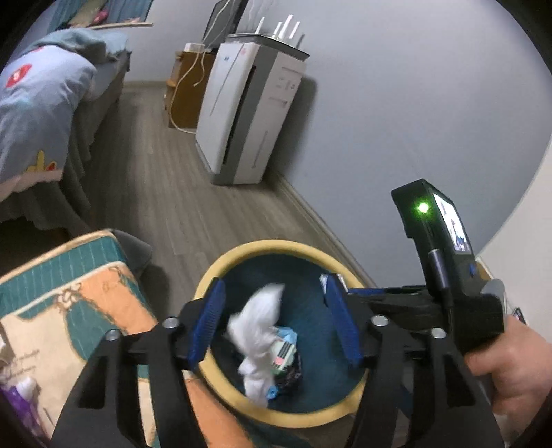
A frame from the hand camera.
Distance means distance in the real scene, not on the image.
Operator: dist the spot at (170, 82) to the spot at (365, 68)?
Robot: around 121.1 cm
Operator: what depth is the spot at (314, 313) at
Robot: around 37.6 cm
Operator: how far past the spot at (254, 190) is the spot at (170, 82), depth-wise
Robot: around 14.4 cm
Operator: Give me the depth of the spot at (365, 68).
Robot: around 48.5 cm
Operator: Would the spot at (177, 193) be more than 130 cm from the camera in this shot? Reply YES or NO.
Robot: NO
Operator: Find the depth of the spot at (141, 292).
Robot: around 22.4 cm
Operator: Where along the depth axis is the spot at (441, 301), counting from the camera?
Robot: around 8.7 cm
